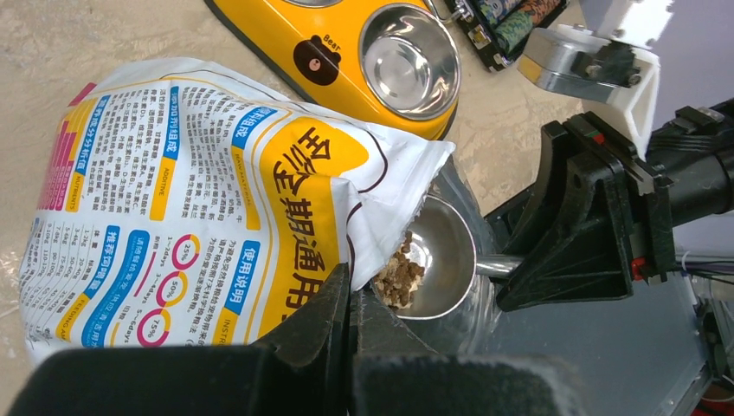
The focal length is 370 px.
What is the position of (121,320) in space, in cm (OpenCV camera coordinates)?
(-13.6, 5.9, 19.9)

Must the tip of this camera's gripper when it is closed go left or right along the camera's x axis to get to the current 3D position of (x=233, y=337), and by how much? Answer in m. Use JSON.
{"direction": "left", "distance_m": 0.059}

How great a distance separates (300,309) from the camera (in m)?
0.096

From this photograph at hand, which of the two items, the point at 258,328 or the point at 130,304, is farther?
the point at 130,304

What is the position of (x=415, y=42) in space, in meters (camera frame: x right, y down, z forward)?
(0.053, -0.212, 0.465)

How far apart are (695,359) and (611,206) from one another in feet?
2.802

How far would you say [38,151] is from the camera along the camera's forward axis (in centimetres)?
31.5

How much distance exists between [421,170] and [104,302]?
18.9 cm

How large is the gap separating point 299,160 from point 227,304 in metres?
0.081

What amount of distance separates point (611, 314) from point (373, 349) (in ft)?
2.393

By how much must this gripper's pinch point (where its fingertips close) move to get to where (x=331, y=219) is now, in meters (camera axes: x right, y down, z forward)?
(-0.009, -0.021, 0.006)

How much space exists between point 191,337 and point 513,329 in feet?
1.558

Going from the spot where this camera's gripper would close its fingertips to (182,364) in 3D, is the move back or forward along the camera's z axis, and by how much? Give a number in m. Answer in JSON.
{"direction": "back", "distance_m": 0.116}

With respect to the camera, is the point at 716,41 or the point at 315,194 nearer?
the point at 315,194

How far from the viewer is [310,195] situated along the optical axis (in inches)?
6.21

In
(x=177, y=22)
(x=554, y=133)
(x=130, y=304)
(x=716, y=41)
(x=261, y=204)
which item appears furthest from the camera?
(x=716, y=41)

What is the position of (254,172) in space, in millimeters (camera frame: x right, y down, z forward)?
(-55, -18, 172)

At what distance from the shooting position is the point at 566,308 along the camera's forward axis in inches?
23.45

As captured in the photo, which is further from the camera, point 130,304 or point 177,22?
point 177,22

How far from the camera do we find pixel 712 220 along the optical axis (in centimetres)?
67.1

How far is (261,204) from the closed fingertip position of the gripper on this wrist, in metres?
0.062

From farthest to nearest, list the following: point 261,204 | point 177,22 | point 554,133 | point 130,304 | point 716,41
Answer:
point 716,41
point 177,22
point 554,133
point 130,304
point 261,204

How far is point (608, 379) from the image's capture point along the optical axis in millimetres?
635

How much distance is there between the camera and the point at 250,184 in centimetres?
17.8

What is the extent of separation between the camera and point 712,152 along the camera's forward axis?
19.2 centimetres

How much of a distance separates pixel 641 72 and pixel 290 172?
16.6 cm

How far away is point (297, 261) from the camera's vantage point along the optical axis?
17.4 centimetres
